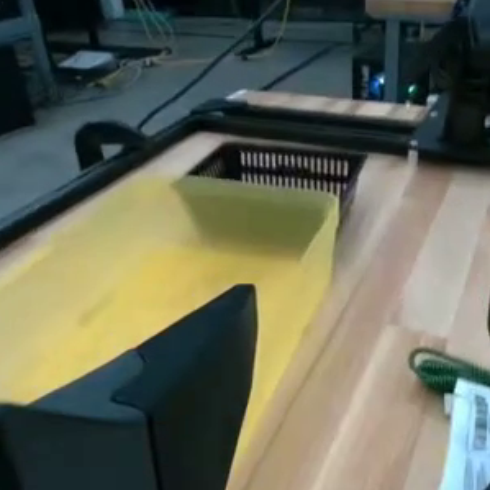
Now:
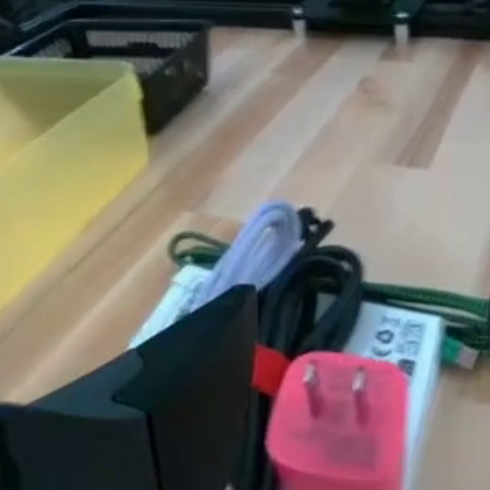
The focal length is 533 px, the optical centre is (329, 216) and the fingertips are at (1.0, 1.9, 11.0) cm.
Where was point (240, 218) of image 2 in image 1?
[440, 333]
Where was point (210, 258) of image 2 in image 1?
[453, 371]
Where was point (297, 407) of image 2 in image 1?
out of view
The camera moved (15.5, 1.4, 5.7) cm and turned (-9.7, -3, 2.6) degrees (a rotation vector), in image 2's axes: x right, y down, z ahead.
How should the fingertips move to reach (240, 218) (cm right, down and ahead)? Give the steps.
In image 1: (440, 333)
Lens distortion: small
With the camera's turn undone = (440, 333) rotated by (9.7, 3, -2.6) degrees = (470, 236)
Parallax in x = 470 - 240 = 230 px
Pixels from centre = 470 - 329 = 141 px
Depth = (focal length * move right - pixels from centre * move ahead) / parallax = (533 * 15.5 - 141 * 5.7) / 230 = (8261.5 - 803.7) / 230 = 7457.8 / 230 = 32.4 cm
Right of the camera = (x - centre x) * depth / focal length = (240 - 329) * 32.4 / 533 = -5.4 cm
Down from the camera = (y - centre y) * depth / focal length = (218 - 216) * 32.4 / 533 = 0.1 cm
Offset = (right, down, depth) - fingertips = (-5.4, 0.1, 32.4) - (1.0, 1.9, 11.0) = (-6.4, -1.8, 21.4) cm
Between the fingers? no
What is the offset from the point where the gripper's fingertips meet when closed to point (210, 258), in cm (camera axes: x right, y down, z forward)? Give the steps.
In image 1: (453, 371)
Lens distortion: small
With the camera's turn undone = (453, 371) rotated by (9.7, 3, -2.6) degrees = (483, 272)
Parallax in x = 483 - 210 = 273 px
Pixels from centre = 483 - 329 = 154 px
Depth = (focal length * move right - pixels from centre * move ahead) / parallax = (533 * 15.5 - 154 * 5.7) / 273 = (8261.5 - 877.8) / 273 = 7383.7 / 273 = 27.0 cm
Right of the camera = (x - centre x) * depth / focal length = (210 - 329) * 27.0 / 533 = -6.0 cm
Down from the camera = (y - centre y) * depth / focal length = (258 - 216) * 27.0 / 533 = 2.1 cm
Offset = (right, down, depth) - fingertips = (-6.0, 2.1, 27.0) - (1.0, 1.9, 11.0) = (-7.0, 0.2, 16.0) cm
Between the fingers? no
